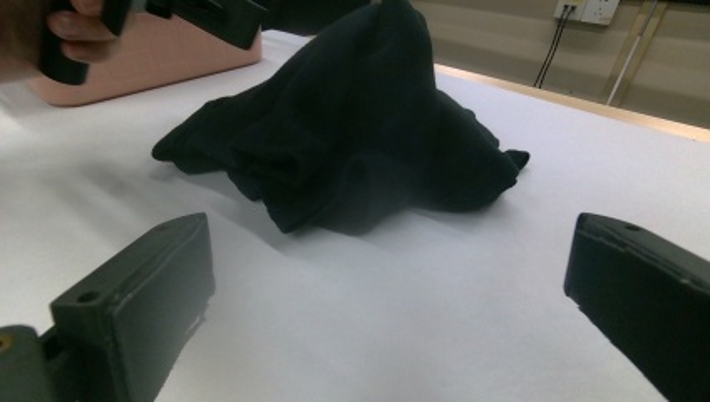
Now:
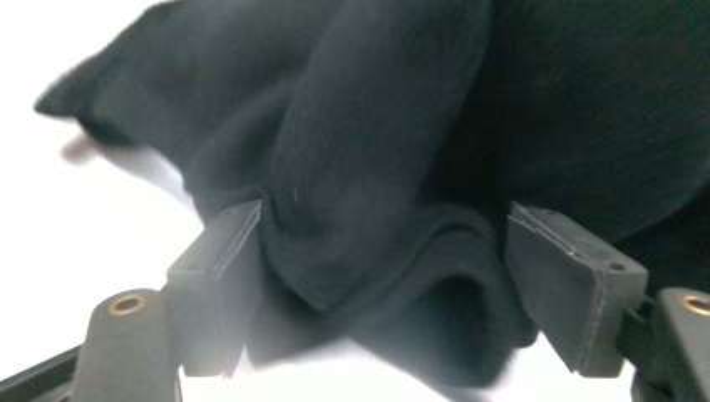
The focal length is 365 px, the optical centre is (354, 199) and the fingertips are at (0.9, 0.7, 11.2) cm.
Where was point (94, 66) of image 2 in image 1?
[178, 131]
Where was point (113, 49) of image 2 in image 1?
[187, 122]
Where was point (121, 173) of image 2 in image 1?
[193, 186]
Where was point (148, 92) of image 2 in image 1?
[209, 139]
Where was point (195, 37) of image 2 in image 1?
[233, 109]
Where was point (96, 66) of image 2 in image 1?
[179, 131]
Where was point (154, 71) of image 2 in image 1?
[212, 128]
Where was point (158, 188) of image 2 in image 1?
[216, 192]
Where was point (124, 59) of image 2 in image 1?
[195, 126]
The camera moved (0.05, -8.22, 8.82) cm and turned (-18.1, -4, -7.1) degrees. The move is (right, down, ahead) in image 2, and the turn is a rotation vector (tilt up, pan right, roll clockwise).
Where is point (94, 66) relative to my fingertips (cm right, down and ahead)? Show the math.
In image 1: (178, 131)
Lens distortion: small
Corrected for the turn = (178, 131) rotated by (18.1, 4, 7.1) degrees = (207, -19)
Shift in x = 207 - 94 = 113 px
Pixels from centre = 207 - 354 = -147 px
Depth = (focal length · move right - pixels from centre · move ahead) / shift = (365 · 0.05 - (-147) · 8.82) / 113 = (18.25 - (-1296.54)) / 113 = 1314.79 / 113 = 11.6 cm
Right of the camera = (x - centre x) · depth / focal length = (94 - 354) · 11.6 / 365 = -8.3 cm
Down from the camera = (y - centre y) · depth / focal length = (66 - 199) · 11.6 / 365 = -4.2 cm
From the fingertips = (right, down, depth) - fingertips = (-8.3, -4.2, 11.6) - (0.9, 0.7, 11.2) = (-9.2, -4.9, 0.4) cm
Would closing now pinch that exact spot? no
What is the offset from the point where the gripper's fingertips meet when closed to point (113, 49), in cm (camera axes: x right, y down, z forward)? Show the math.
In image 1: (187, 122)
Lens distortion: small
Corrected for the turn = (187, 122) rotated by (18.1, 4, 7.1) degrees = (216, -29)
Shift in x = 216 - 113 = 103 px
Pixels from centre = 216 - 354 = -138 px
Depth = (focal length · move right - pixels from centre · move ahead) / shift = (365 · 0.05 - (-138) · 8.82) / 103 = (18.25 - (-1217.16)) / 103 = 1235.41 / 103 = 12.0 cm
Right of the camera = (x - centre x) · depth / focal length = (113 - 354) · 12.0 / 365 = -7.9 cm
Down from the camera = (y - centre y) · depth / focal length = (49 - 199) · 12.0 / 365 = -4.9 cm
From the fingertips = (right, down, depth) - fingertips = (-7.9, -4.9, 12.0) - (0.9, 0.7, 11.2) = (-8.8, -5.6, 0.8) cm
Would closing now pinch that exact spot? no
